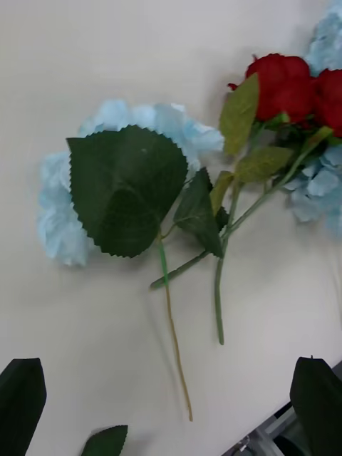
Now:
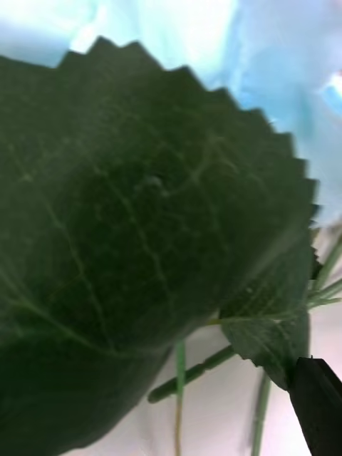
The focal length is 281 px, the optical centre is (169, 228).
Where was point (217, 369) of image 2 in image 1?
[186, 281]
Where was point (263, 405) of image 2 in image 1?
[220, 307]
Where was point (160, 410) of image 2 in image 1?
[158, 308]
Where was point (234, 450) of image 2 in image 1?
[209, 341]
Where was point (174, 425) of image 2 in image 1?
[168, 319]
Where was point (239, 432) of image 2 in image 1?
[209, 327]
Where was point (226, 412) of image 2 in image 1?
[198, 312]
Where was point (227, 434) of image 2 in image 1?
[202, 328]
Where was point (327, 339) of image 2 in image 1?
[247, 262]
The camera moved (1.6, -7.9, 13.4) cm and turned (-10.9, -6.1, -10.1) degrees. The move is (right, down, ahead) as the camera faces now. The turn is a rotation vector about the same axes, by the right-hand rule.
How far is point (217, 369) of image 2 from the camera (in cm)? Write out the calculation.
Match in image 1: (186, 281)
Lens distortion: small
Corrected for the turn = (186, 281) rotated by (10.9, 6.1, 10.1) degrees = (211, 232)
Disparity in y = 232 - 369 = -137 px
Pixels from centre = 232 - 228 = 4 px
Depth = (focal length * move down - pixels from centre * move ahead) / disparity = (281 * (-7.9) - 4 * 13.4) / (-137) = (-2219.9 - 53.6) / (-137) = -2273.5 / (-137) = 16.6 cm
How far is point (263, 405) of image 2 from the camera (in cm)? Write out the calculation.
Match in image 1: (220, 307)
Lens distortion: small
Corrected for the turn = (220, 307) rotated by (10.9, 6.1, 10.1) degrees = (239, 263)
Disparity in y = 263 - 405 = -142 px
Pixels from centre = 263 - 228 = 35 px
Depth = (focal length * move down - pixels from centre * move ahead) / disparity = (281 * (-7.9) - 35 * 13.4) / (-142) = (-2219.9 - 469) / (-142) = -2688.9 / (-142) = 18.9 cm
